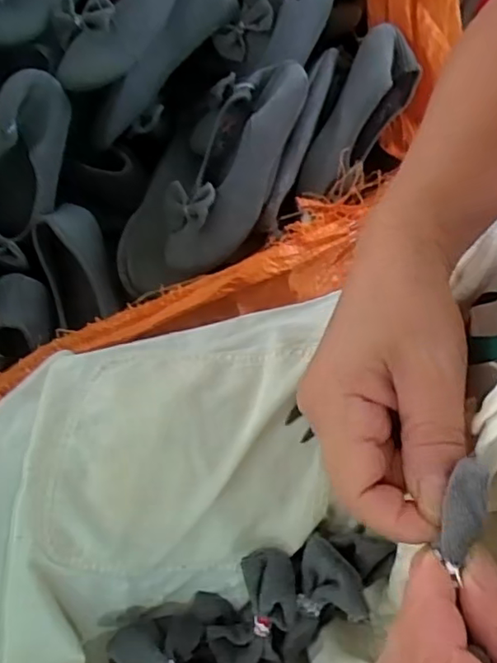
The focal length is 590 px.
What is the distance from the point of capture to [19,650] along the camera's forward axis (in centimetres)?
30.3

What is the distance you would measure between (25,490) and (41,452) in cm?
2.0

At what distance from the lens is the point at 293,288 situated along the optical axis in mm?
576

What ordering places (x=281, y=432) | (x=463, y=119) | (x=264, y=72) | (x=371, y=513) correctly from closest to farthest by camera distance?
(x=371, y=513) → (x=463, y=119) → (x=281, y=432) → (x=264, y=72)

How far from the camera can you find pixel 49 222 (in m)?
0.631

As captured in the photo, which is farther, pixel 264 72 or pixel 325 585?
pixel 264 72

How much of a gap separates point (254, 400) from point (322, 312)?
8.9 cm

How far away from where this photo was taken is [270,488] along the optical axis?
0.324 metres

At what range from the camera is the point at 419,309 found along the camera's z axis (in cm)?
24.6

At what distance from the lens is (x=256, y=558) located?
12.56 inches

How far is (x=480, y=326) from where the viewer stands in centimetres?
32.3

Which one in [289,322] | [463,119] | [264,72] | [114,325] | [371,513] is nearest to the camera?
[371,513]

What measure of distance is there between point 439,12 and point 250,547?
24.95 inches

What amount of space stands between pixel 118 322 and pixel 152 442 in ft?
0.828

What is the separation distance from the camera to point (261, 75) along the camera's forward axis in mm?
618

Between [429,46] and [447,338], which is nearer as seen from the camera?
[447,338]

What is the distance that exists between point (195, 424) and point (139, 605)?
0.342 feet

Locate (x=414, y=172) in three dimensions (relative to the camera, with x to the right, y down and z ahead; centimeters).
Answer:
(7.9, -7.6, 28.5)

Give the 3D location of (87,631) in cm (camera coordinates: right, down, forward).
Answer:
(-8.6, 16.0, 32.0)

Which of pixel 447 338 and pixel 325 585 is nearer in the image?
pixel 447 338

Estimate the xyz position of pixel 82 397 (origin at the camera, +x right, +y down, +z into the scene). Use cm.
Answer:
(-9.2, 3.7, 32.7)

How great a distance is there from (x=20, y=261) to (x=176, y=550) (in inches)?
17.05

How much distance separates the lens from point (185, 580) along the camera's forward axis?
327 mm
